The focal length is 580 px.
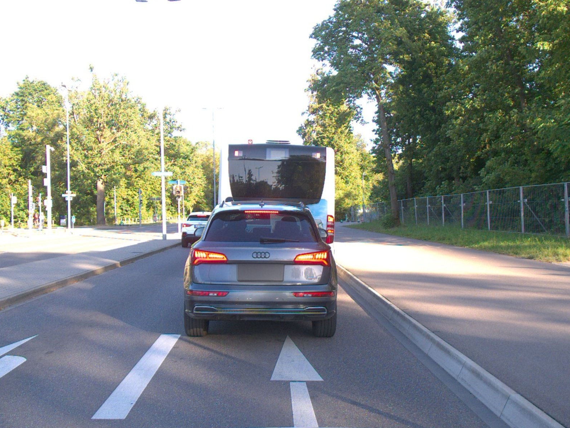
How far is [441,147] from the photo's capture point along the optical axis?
3608 centimetres

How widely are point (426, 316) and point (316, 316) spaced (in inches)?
76.2

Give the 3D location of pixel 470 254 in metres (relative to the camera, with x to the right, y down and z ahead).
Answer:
(5.40, 1.11, 17.01)

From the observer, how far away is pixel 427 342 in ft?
22.3

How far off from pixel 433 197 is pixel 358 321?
111 ft

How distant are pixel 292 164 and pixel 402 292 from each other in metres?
3.78

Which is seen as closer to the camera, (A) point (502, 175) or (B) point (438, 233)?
(B) point (438, 233)

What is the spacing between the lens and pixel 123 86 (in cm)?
6764

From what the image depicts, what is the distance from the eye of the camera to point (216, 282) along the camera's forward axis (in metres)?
6.56

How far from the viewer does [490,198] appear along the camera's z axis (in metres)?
28.8

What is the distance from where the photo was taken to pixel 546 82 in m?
22.9

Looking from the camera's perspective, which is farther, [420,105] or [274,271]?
[420,105]

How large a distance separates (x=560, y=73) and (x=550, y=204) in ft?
15.8

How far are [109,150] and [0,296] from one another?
201 feet

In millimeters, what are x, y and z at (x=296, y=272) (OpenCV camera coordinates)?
(130, 633, 6611)

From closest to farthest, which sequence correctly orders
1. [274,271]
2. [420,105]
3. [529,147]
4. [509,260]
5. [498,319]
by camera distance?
[274,271], [498,319], [509,260], [529,147], [420,105]

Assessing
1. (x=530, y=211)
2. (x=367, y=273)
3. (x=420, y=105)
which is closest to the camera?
(x=367, y=273)

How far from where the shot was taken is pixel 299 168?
1235 cm

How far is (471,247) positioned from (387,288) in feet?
34.1

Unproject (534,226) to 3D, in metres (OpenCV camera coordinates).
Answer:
(10.68, 0.51, 25.00)

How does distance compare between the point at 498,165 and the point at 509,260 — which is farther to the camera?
the point at 498,165

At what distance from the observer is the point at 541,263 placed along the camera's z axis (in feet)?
45.2

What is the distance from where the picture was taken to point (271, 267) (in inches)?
258
